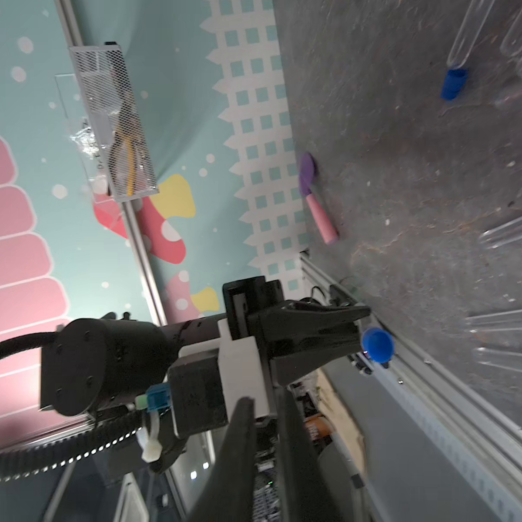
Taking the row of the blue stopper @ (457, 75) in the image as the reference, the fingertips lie below it.
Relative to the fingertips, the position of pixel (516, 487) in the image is lower.
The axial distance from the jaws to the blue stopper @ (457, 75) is 211 millimeters.
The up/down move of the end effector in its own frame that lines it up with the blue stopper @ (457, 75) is 103 millimeters up.
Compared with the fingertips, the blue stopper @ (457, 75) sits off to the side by 155 millimeters to the right.
